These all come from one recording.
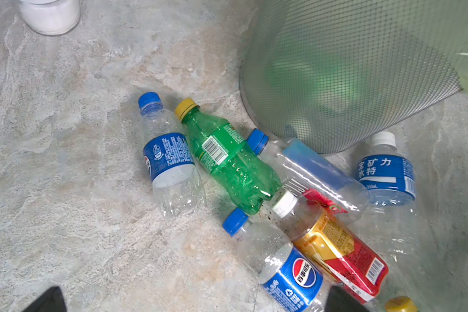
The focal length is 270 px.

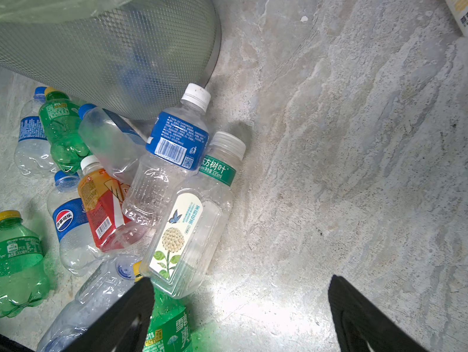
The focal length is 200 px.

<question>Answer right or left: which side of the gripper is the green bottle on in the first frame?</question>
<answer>right</answer>
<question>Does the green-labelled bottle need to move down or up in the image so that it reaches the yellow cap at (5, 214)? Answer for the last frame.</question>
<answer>up</answer>
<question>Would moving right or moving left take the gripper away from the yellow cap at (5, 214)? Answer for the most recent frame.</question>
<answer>right</answer>
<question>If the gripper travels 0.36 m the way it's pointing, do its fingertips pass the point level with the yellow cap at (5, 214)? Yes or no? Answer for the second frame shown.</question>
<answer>yes</answer>
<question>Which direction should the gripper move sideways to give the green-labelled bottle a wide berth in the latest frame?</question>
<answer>right</answer>
